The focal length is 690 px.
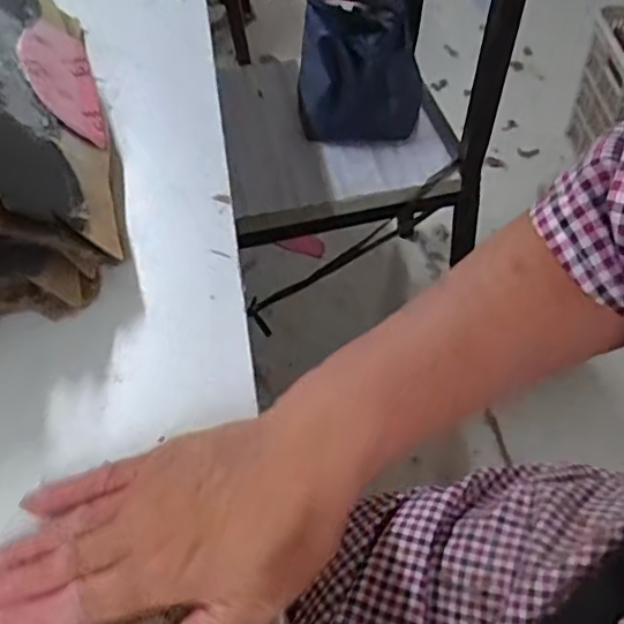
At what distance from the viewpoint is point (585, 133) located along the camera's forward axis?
1.493 metres

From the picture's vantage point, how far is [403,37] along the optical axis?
37.56 inches

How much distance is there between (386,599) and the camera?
0.495 m

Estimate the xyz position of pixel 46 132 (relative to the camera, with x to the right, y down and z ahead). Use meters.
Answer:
(-0.172, -0.117, 0.451)

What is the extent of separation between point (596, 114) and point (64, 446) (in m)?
1.382

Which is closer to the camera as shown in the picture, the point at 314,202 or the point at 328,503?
the point at 328,503

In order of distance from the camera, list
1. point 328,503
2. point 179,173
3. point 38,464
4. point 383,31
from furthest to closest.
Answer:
point 383,31 → point 179,173 → point 38,464 → point 328,503

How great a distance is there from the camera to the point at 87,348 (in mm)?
410

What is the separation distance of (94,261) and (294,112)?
28.16 inches

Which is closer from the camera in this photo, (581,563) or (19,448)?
(19,448)

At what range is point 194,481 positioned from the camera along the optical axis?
0.310m

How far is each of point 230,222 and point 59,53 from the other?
0.657 feet

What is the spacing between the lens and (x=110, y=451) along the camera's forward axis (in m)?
0.369

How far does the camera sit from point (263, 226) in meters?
0.918

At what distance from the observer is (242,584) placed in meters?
0.286

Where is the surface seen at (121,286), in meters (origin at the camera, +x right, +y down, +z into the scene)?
(-0.119, -0.016, 0.436)

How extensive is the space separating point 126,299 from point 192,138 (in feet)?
0.537

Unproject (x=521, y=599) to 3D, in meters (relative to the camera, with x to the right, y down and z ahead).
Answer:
(0.136, 0.185, 0.449)

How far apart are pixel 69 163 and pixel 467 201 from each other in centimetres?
65.9

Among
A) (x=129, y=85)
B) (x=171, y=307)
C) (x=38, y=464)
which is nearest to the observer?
(x=38, y=464)

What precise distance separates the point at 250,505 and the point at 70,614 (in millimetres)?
88

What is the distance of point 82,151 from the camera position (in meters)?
0.466
